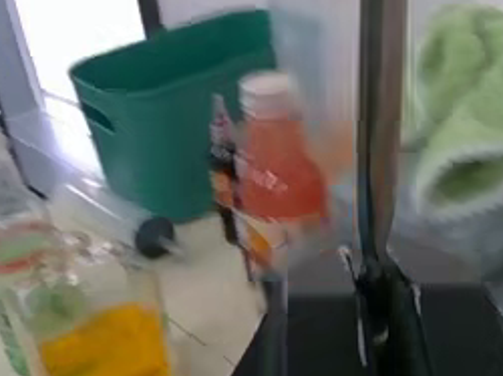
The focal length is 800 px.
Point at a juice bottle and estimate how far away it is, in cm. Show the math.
Position in the image: (280, 177)
Edges: (238, 174), (320, 171)
Size in the image = √((320 - 238)² + (174 - 171)²) = 82 px
Actual size ≈ 5.9 cm
Depth = focal length × actual size / size in the image = 800 × 5.9 / 82 = 57.6 cm
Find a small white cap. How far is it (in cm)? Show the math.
Position in the image: (268, 95)
Edges: (240, 96), (298, 91)
Size in the image = √((298 - 240)² + (96 - 91)²) = 58 px
Actual size ≈ 4.0 cm
Depth = focal length × actual size / size in the image = 800 × 4.0 / 58 = 55.2 cm
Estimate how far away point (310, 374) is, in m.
0.066
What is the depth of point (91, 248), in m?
0.512
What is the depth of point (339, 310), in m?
0.074
